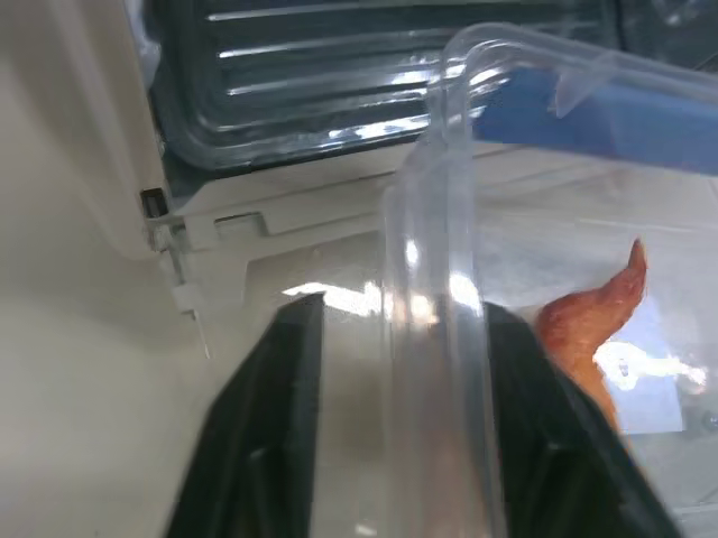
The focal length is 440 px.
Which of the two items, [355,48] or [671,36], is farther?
[671,36]

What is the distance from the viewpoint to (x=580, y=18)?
0.19 m

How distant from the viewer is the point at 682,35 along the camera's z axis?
20.0cm

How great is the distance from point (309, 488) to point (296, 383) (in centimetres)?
1.7

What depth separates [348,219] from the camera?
0.14m

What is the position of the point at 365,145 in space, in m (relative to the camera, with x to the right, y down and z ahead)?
(0.002, -0.039, 0.137)

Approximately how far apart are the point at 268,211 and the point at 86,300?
2.62 inches

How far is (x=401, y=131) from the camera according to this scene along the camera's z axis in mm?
139

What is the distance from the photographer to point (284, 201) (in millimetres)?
131

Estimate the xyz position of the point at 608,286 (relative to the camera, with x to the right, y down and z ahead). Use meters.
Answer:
(0.085, 0.005, 0.150)

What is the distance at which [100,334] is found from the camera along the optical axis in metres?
0.14

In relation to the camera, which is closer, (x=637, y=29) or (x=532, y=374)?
(x=532, y=374)

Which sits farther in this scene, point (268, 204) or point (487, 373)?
point (268, 204)

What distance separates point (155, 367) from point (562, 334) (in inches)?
5.08

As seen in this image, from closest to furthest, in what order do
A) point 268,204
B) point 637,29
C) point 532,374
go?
point 532,374, point 268,204, point 637,29

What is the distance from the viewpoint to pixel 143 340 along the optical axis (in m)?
0.14

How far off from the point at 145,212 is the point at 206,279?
2.9cm

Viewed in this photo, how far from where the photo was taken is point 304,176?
13.3 cm

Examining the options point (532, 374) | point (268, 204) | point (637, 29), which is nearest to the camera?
point (532, 374)

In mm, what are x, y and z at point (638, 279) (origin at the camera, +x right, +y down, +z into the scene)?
(97, 3, 151)

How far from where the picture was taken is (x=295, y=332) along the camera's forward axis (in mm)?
80

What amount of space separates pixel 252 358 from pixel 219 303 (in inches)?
2.84

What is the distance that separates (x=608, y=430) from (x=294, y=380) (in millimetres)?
48
